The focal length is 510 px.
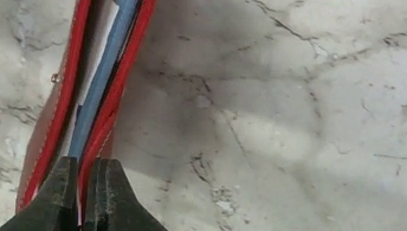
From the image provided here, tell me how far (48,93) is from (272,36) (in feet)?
0.378

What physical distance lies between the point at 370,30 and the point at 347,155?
46mm

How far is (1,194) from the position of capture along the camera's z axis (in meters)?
0.278

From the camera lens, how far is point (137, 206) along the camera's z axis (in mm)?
102

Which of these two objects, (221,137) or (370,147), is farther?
(221,137)

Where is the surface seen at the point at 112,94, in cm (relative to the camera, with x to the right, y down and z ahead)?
(-2.9, -0.7, 16.2)

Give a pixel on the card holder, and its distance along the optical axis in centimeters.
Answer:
(95, 60), 16.2 centimeters

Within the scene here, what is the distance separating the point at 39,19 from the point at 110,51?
0.100 m

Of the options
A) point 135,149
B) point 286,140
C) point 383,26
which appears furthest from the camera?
point 135,149

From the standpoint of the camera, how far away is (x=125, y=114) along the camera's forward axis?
0.766ft

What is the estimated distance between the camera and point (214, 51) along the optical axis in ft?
0.689

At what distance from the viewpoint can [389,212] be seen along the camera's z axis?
0.197m

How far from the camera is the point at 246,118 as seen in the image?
0.211m

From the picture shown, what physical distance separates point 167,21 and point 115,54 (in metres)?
0.060

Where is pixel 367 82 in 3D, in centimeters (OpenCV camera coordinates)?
(5.6, -1.2, 19.1)

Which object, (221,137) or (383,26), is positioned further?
(221,137)

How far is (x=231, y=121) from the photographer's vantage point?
214 mm

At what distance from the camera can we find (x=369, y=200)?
0.199 meters
